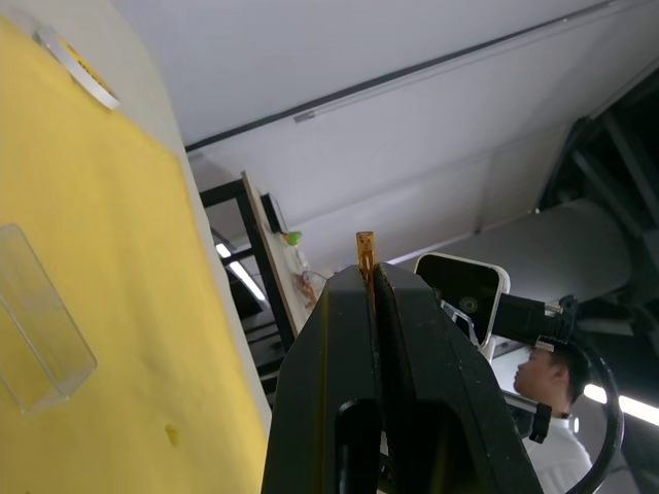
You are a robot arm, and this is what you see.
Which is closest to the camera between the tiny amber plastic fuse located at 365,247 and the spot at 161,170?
The tiny amber plastic fuse located at 365,247.

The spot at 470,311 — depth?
21.0 centimeters.

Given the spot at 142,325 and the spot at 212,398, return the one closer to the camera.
The spot at 142,325.

